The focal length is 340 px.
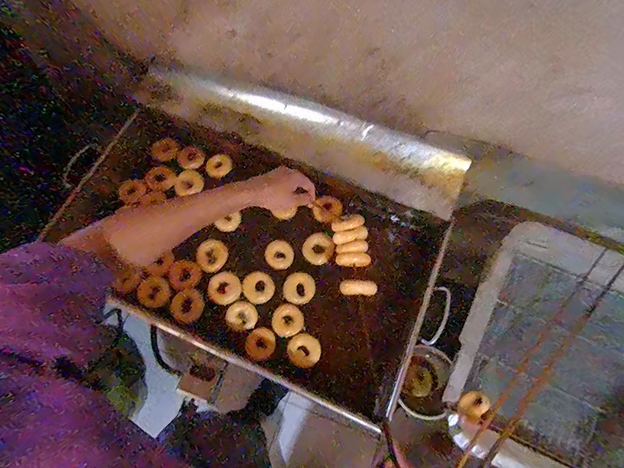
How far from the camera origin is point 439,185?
80.4cm

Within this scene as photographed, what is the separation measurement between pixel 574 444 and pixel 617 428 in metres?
0.087

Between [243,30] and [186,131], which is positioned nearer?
[243,30]

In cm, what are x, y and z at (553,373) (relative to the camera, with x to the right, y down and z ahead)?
(54.0, 31.2, 76.5)

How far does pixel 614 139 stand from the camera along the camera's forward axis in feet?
2.203

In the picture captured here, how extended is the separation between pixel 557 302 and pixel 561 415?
0.784ft

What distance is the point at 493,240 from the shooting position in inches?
30.29

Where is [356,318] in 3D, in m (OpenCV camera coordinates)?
(0.105, 0.199, 0.808)

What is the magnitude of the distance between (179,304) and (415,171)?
640 mm

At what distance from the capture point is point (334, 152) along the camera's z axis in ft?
2.846

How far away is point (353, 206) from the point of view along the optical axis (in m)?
0.891

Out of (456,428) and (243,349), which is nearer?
(456,428)

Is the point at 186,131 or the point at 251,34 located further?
the point at 186,131

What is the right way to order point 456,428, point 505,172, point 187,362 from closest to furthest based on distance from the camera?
point 456,428 → point 505,172 → point 187,362

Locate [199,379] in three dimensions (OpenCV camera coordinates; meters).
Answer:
(-0.284, 0.369, 0.865)

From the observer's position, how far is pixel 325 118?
32.46 inches

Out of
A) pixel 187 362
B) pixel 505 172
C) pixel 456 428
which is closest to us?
pixel 456 428

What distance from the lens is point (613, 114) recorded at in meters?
0.642

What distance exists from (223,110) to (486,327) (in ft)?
2.622

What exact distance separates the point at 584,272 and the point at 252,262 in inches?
29.56

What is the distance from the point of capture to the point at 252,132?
90.7 cm

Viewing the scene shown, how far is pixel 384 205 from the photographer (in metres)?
0.858

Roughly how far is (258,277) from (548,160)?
2.290 feet
